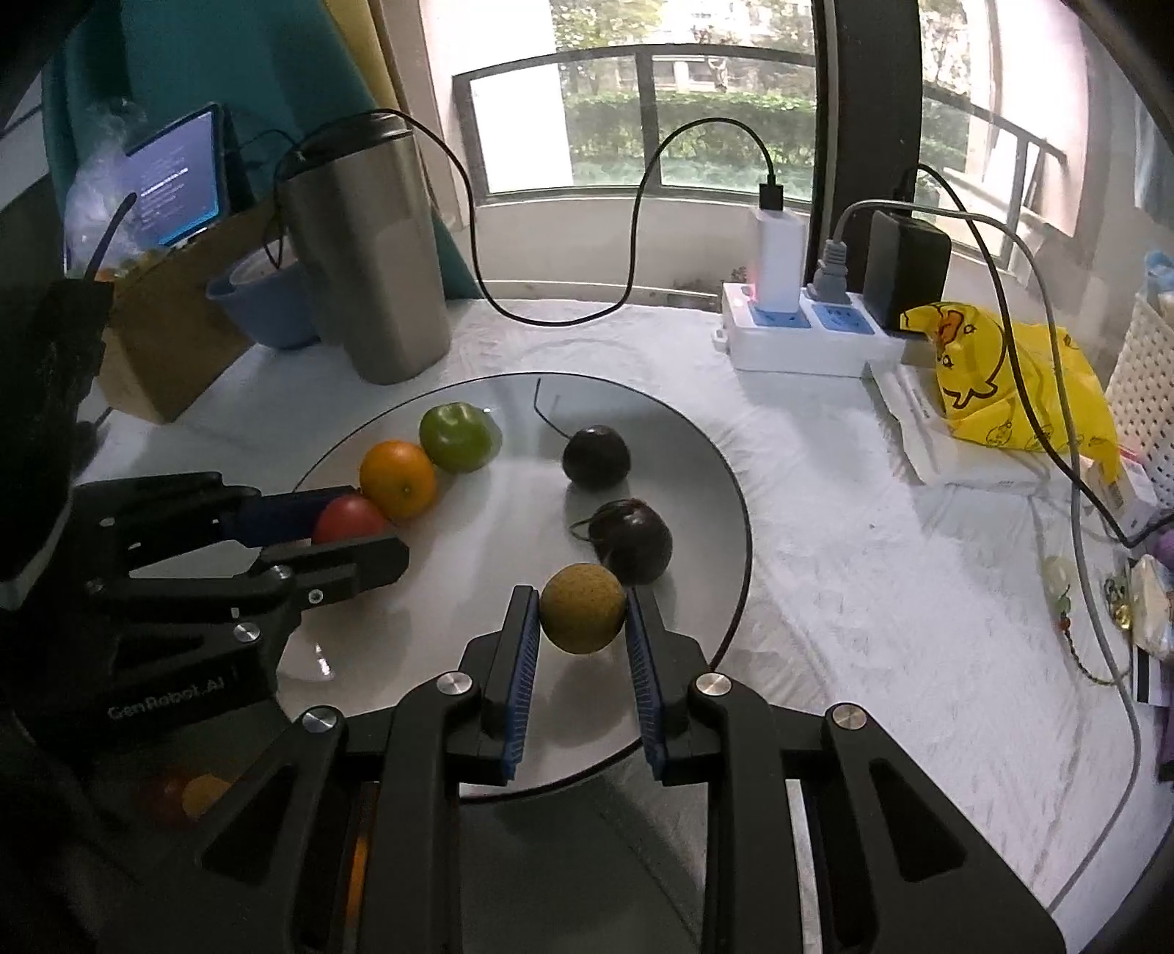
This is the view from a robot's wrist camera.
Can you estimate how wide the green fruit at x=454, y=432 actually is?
Around 3.1 centimetres, I'd say.

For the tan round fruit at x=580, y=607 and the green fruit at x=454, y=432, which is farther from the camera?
Probably the green fruit.

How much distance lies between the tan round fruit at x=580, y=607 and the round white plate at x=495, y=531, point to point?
7.1 centimetres

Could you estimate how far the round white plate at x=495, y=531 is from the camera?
That's 17.3 centimetres.

